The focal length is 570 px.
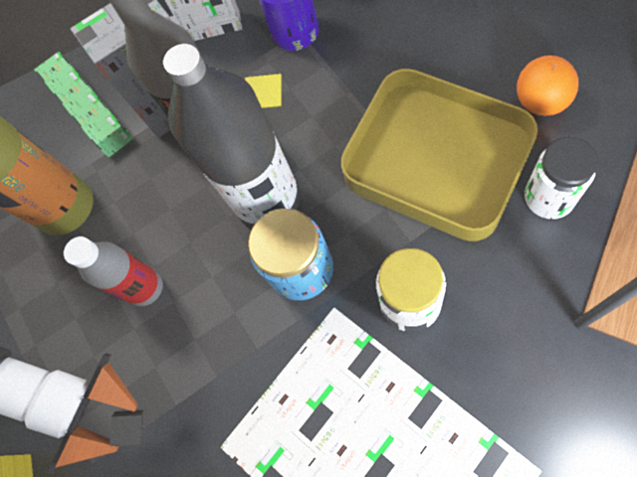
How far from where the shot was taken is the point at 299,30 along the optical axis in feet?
2.62

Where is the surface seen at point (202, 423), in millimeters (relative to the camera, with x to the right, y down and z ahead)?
(-137, 221, 685)

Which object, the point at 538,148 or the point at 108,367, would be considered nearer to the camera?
the point at 108,367

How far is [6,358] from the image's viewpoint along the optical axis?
1.933 ft

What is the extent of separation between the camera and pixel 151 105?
77.0 cm

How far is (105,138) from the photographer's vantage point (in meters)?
0.80

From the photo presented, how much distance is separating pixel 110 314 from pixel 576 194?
590 mm

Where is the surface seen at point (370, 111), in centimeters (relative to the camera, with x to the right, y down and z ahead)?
(7.0, -17.0, 75.6)

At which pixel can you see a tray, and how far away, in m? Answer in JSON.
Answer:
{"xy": [439, 153], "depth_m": 0.749}

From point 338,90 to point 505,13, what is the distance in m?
0.27

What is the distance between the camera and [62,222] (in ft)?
2.53

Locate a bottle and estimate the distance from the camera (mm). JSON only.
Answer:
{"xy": [114, 270], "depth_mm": 642}

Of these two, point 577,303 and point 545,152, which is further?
point 577,303

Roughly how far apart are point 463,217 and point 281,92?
1.043ft

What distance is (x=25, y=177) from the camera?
0.68 meters

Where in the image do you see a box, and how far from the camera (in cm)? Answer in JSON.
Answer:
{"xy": [84, 104], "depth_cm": 82.0}

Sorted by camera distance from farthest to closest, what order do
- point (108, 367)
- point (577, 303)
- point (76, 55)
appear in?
point (76, 55) → point (577, 303) → point (108, 367)

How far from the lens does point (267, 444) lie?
0.67 meters

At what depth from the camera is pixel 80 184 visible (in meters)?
0.78

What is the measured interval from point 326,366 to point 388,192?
237mm
